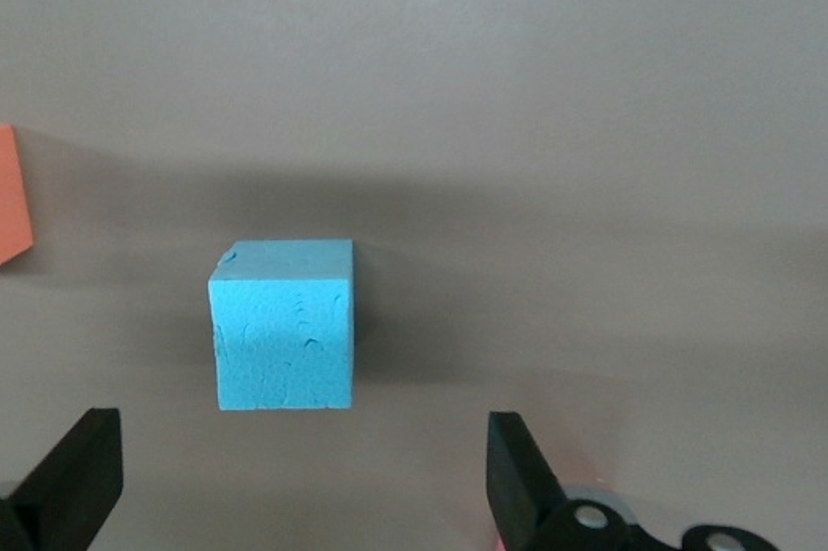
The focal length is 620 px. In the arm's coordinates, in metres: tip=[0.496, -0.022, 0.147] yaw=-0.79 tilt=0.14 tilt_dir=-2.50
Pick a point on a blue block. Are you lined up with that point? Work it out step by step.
Blue block: at (282, 297)
Going straight down, the gripper lands at: (325, 292)
Offset right in the image ≈ -0.017 m
Offset up in the image ≈ -0.001 m
Image right, in the arm's axes = (cos(yaw), sin(yaw)) = (cos(-0.79), sin(-0.79)) = (0.704, -0.710)
Image up, in the arm's axes = (-sin(yaw), cos(yaw)) = (0.710, 0.704)
Move = offset right × image right + offset up × image up = -0.017 × (0.704, -0.710) + (-0.001) × (0.710, 0.704) = (-0.013, 0.011) m
Goal = tip + move = (0.496, -0.022) + (-0.013, 0.011) = (0.483, -0.011) m
Length of the move = √((-0.013)² + 0.011²) = 0.017 m
Lined up (within 0.02 m)? 0.017 < 0.02, so yes
